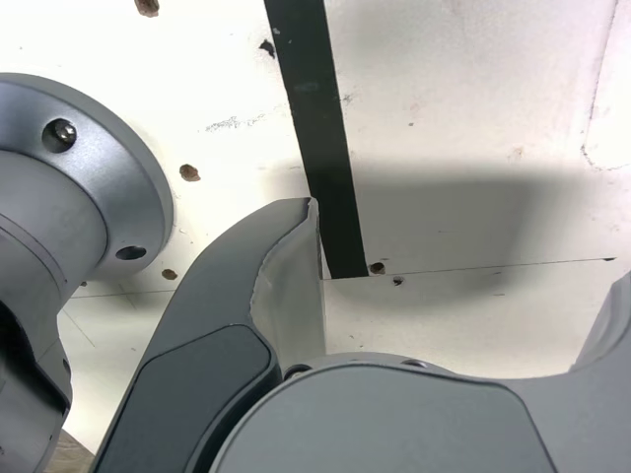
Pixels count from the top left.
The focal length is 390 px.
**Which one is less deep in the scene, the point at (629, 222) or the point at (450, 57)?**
the point at (450, 57)

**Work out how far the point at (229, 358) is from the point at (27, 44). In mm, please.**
154 mm

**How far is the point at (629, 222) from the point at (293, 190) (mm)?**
152 mm

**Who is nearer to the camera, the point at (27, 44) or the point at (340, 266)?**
the point at (27, 44)

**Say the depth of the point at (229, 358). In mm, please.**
70 mm

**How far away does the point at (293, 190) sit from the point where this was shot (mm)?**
176 mm

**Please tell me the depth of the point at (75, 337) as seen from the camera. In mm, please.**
265 mm

